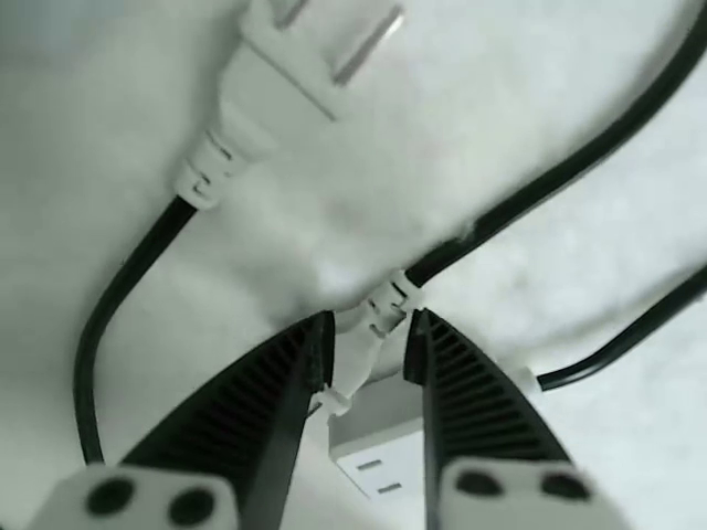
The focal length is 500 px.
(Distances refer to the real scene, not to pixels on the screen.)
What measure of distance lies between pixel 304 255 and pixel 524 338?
5.8 centimetres

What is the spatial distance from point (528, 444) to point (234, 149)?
0.07 metres

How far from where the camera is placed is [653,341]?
0.12 m

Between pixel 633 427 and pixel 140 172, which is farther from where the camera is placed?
pixel 633 427

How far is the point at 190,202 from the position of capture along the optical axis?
96mm

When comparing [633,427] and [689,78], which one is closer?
[689,78]

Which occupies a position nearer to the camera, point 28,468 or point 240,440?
point 240,440

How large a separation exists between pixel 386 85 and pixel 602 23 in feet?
0.12

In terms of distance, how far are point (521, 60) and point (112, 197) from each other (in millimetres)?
81

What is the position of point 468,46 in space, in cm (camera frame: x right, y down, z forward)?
(2.0, -3.4, 8.2)

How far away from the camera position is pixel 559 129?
3.56 inches

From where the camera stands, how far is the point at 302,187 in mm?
99

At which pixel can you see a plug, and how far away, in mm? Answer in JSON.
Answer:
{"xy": [354, 377], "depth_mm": 126}

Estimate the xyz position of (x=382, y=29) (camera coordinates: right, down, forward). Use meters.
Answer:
(0.006, -0.037, 0.081)

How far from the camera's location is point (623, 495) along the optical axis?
16.9 cm

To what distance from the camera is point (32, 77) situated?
0.284 feet

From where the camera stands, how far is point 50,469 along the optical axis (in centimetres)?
16.5

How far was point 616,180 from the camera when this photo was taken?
3.80 inches
